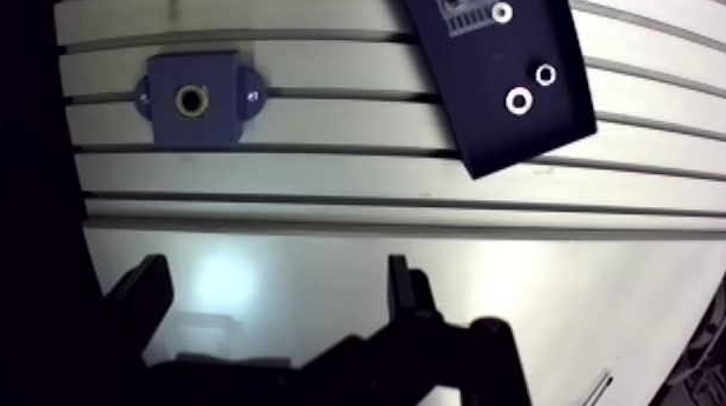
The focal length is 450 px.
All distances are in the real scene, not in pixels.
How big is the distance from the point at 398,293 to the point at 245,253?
1.028 ft

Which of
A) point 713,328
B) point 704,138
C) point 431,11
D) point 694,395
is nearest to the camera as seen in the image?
point 431,11

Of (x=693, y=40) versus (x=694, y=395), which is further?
(x=694, y=395)

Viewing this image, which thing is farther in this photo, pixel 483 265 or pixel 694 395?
pixel 694 395

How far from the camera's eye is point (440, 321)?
0.12 metres

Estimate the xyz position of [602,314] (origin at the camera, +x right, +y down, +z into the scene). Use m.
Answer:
(0.295, 0.136, 0.487)

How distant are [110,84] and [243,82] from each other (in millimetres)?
131

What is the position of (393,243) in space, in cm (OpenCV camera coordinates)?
(2.8, 3.8, 42.4)

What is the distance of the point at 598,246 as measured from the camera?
439 mm

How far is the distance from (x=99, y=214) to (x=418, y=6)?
0.37m

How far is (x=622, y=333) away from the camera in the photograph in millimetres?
505

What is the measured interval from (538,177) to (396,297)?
0.32 m

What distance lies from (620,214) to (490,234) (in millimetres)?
157

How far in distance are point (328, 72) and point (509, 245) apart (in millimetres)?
240

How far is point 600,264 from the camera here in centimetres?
45.0

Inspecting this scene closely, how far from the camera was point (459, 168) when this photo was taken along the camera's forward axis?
40.4cm

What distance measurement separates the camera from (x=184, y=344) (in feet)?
1.57

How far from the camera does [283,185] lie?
1.328 feet

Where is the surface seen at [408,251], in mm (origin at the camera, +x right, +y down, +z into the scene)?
(43, 46, 431)

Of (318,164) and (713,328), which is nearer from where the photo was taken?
(318,164)

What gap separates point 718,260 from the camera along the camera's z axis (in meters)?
0.46

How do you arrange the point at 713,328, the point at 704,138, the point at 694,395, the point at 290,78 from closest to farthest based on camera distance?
the point at 290,78 < the point at 704,138 < the point at 713,328 < the point at 694,395

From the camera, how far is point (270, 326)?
0.47m
